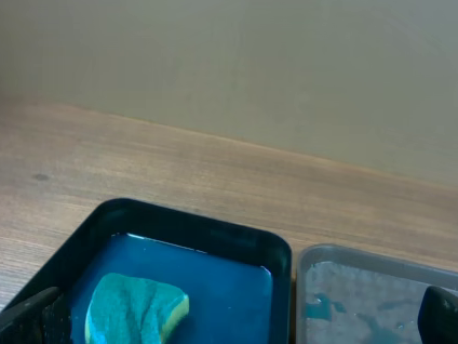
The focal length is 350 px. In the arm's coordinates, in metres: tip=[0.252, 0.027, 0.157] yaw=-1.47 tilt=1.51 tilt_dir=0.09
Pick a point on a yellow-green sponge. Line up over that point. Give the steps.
Yellow-green sponge: at (138, 306)
Spot straight below the gripper: below the image
Offset right in the image: about -0.052 m
Offset up in the image: about 0.107 m
Image right, in the arm's axes = (cos(yaw), sin(yaw)) = (cos(-1.47), sin(-1.47)) = (0.101, -0.995)
Image up, in the arm's axes = (-sin(yaw), cos(yaw)) = (0.995, 0.101)
Move = offset right * image right + offset up * image up = -0.052 * (0.101, -0.995) + 0.107 * (0.995, 0.101) = (0.101, 0.063) m
New position = tip + move = (0.252, 0.027) + (0.101, 0.063) = (0.353, 0.090) m
Length of the move = sqrt(0.101^2 + 0.063^2) = 0.119 m
Lined up before moving (within 0.02 m)? 0.119 >= 0.02, so no
